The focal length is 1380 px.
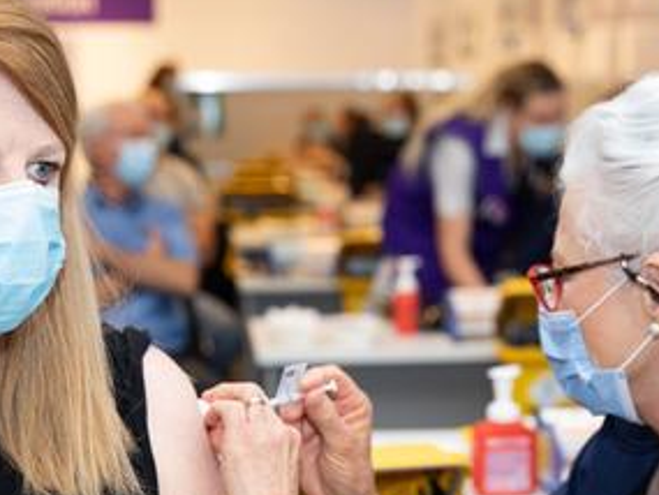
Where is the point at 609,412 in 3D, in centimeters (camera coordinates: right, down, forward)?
(34, 20, 166)

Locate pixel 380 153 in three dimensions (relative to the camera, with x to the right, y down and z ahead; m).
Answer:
(0.35, -0.64, 9.53)

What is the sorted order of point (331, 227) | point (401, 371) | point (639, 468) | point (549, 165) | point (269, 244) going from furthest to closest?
point (331, 227), point (269, 244), point (549, 165), point (401, 371), point (639, 468)

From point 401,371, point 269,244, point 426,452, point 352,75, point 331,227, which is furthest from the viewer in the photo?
point 352,75

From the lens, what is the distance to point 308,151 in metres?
11.6

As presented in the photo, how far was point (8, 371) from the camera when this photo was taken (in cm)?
151

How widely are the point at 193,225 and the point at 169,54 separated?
8400 millimetres

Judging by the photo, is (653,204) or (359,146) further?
(359,146)

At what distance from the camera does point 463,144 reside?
447cm

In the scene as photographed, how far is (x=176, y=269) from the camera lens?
13.8ft

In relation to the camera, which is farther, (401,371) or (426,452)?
(401,371)

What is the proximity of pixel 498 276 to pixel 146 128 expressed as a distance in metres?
1.25

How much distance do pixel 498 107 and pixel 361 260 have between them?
3.66ft

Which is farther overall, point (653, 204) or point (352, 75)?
point (352, 75)

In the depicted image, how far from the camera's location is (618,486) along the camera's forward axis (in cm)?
177

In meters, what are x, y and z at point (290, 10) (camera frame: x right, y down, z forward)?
(-0.38, -2.29, 13.45)

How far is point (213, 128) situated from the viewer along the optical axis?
12.9 metres

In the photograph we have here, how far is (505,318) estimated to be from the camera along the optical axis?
3.64m

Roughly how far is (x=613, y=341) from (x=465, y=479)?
0.80 meters

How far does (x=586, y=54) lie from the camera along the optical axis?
6.65 m

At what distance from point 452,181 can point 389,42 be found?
934cm

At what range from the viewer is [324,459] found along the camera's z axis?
1.73 meters

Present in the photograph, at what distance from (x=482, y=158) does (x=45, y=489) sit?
3216mm
